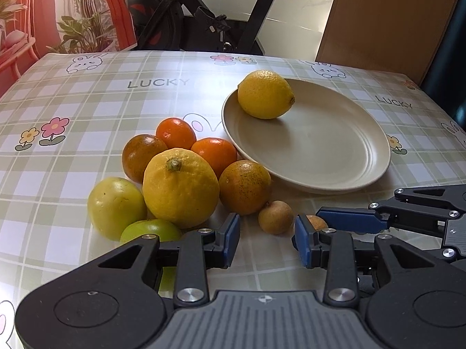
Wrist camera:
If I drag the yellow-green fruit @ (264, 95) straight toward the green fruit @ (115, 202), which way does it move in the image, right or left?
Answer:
left
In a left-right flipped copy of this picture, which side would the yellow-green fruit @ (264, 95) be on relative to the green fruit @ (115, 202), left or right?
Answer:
left
